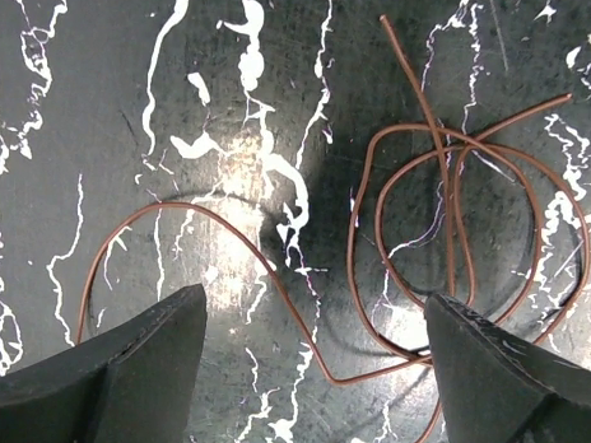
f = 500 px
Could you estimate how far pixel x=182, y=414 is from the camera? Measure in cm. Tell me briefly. The z-distance from the camera to pixel x=182, y=414 is 12.4 cm.
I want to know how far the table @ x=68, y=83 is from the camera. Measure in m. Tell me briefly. The estimated depth of the table @ x=68, y=83 from the camera is 0.185 m.
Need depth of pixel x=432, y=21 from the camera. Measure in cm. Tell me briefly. The distance between the lens and pixel x=432, y=21 is 15.8 cm.
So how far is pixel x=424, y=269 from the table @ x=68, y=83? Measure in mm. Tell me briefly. The 3D distance between pixel x=424, y=269 and the table @ x=68, y=83 comes to 145 mm.
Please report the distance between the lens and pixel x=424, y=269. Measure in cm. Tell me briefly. The camera sees pixel x=424, y=269 at a depth of 17.6 cm.
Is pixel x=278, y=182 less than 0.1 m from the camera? no
